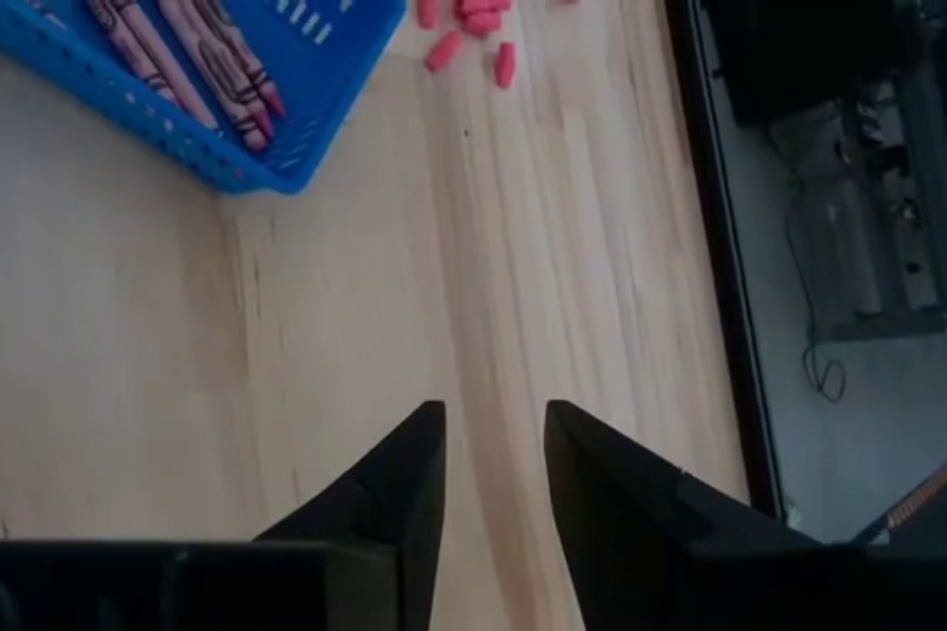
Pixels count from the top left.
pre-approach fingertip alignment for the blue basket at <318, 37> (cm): 7 to the left, 9 up
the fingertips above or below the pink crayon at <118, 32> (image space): below
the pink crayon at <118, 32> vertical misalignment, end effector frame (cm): 8 up
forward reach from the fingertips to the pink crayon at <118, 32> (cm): 15
